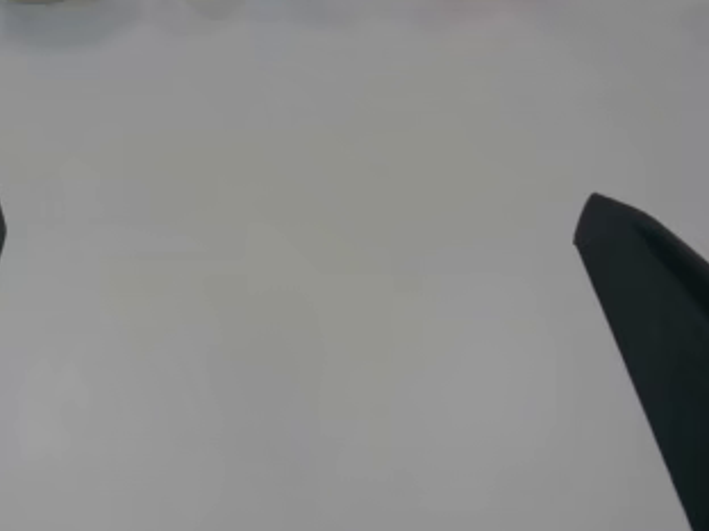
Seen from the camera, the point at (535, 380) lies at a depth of 28.5 centimeters.
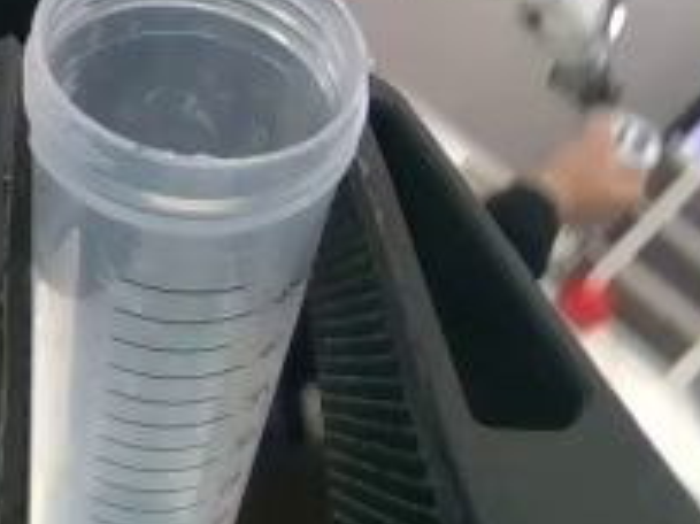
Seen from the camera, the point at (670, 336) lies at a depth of 183.4 centimeters.
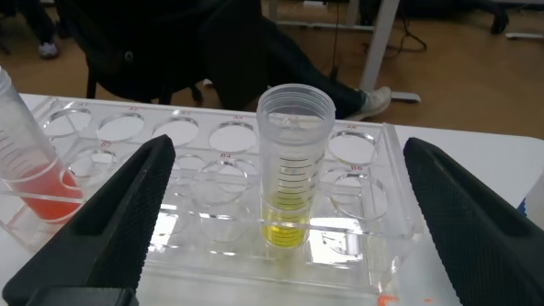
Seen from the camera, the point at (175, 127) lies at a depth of 19.0 centimeters.
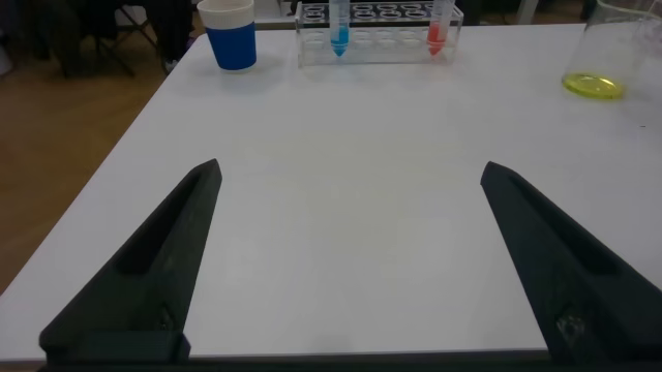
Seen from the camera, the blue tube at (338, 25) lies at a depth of 47.7 centimeters.
